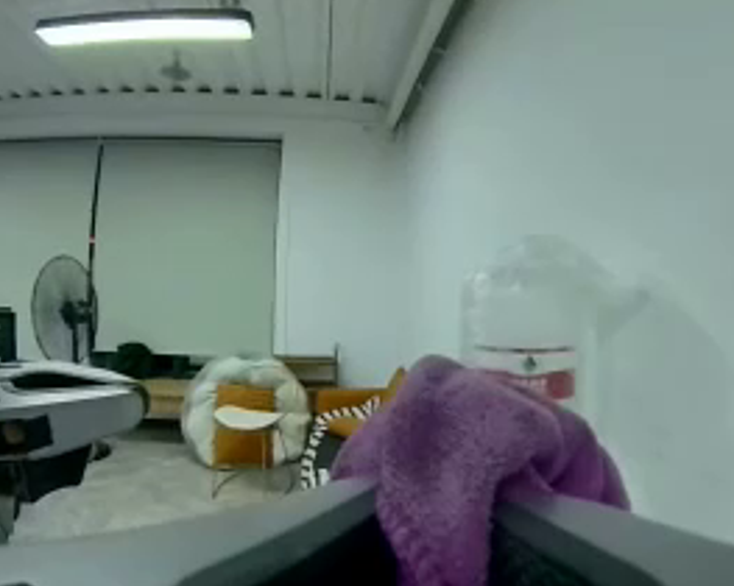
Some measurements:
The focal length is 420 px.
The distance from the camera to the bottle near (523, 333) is 0.74 m.
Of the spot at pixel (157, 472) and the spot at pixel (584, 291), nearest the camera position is the spot at pixel (584, 291).
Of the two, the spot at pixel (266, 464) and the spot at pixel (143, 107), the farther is the spot at pixel (143, 107).
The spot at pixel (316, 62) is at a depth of 2.93 m.
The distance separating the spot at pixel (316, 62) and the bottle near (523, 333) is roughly 2.91 m.
